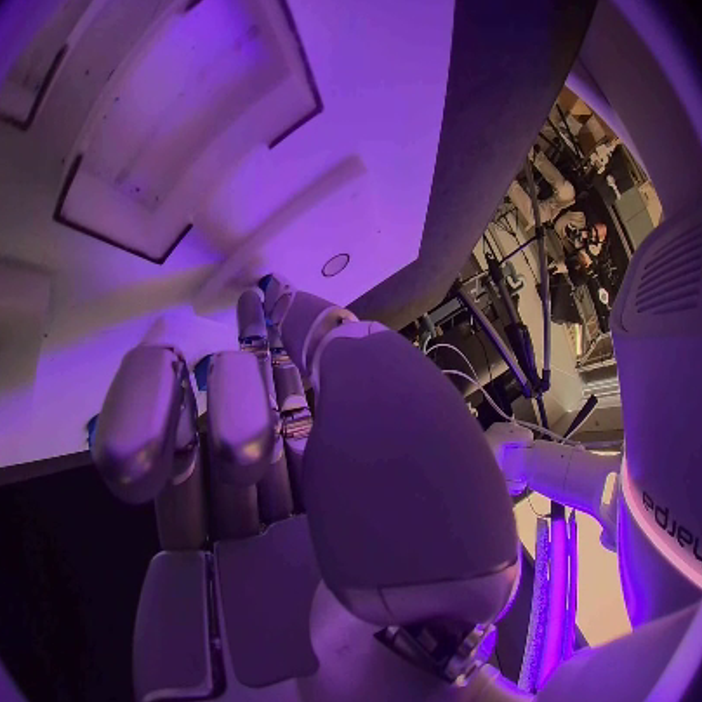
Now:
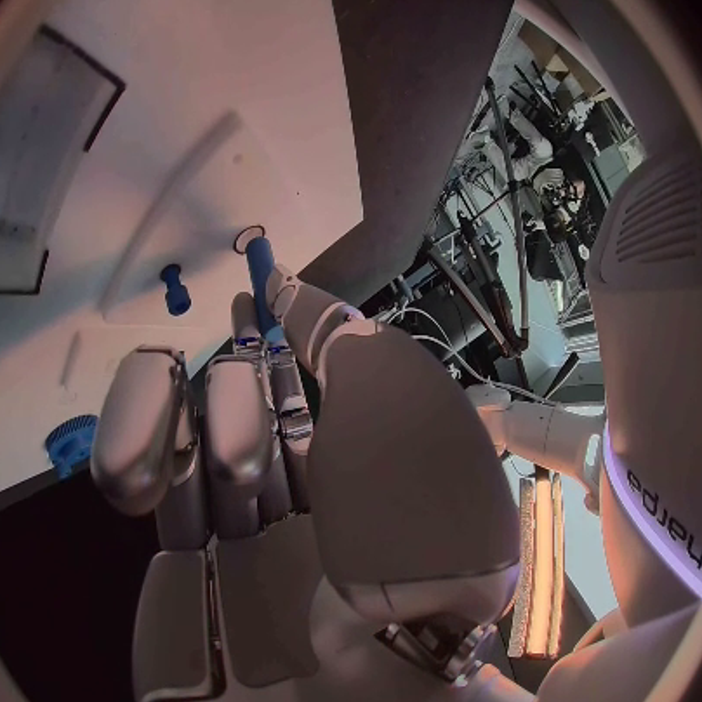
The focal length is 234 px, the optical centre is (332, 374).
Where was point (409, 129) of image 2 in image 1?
[468, 185]
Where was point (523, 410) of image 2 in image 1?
[545, 449]
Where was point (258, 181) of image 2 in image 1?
[356, 215]
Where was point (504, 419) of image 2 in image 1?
[526, 456]
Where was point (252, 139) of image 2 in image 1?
[364, 180]
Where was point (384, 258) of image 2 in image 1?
[422, 293]
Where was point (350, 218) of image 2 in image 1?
[407, 256]
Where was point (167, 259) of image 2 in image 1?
[267, 268]
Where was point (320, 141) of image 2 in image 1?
[407, 190]
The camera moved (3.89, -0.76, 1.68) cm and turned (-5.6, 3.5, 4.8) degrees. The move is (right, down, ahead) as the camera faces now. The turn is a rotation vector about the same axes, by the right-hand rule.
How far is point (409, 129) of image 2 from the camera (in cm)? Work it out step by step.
Match in image 1: (468, 185)
Lens distortion: too large to triangulate
Depth ~ 13.3 cm
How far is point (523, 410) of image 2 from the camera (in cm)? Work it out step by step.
Match in image 1: (545, 449)
Lens distortion: too large to triangulate
Depth ~ 34.8 cm
